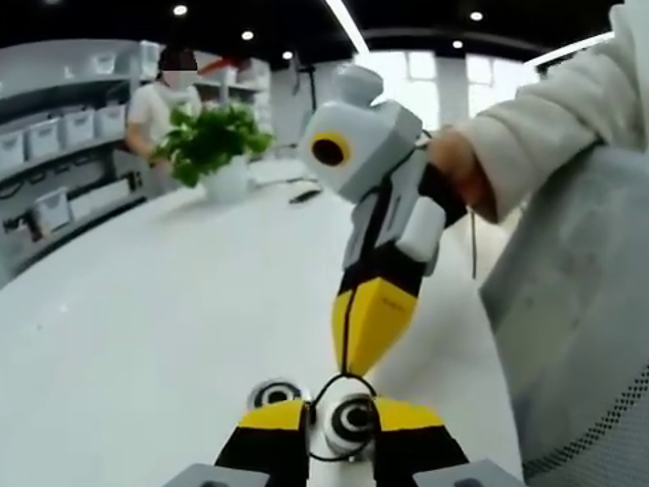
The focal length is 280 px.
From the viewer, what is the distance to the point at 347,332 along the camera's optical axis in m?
0.145

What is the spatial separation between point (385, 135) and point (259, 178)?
1009mm

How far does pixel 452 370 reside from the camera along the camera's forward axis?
18.3cm

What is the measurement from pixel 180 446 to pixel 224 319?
0.479 feet

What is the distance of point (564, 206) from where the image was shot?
19.8cm

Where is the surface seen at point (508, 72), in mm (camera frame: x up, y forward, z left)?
(3203, 3661, -3249)

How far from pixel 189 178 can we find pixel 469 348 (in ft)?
2.605

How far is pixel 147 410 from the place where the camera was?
162mm

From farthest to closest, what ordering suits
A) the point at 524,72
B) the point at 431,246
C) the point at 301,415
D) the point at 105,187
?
the point at 524,72, the point at 105,187, the point at 431,246, the point at 301,415

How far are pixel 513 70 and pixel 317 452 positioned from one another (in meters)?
5.896

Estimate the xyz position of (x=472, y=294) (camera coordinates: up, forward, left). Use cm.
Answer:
(-5.1, 27.0, -15.7)

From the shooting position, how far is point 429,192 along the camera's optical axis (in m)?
0.154

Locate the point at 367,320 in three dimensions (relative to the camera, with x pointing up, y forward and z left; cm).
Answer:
(-3.7, 13.3, -2.1)

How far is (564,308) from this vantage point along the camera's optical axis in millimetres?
178

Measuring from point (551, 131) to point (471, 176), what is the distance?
0.322 feet

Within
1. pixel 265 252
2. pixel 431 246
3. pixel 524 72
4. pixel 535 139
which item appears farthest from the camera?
pixel 524 72

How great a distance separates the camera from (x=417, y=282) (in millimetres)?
145

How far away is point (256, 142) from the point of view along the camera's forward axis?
761 mm

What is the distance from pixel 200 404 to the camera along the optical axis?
6.74 inches

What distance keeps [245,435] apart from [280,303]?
0.222m

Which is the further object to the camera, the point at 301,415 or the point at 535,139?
the point at 535,139

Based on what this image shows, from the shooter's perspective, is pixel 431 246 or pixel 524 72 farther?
pixel 524 72
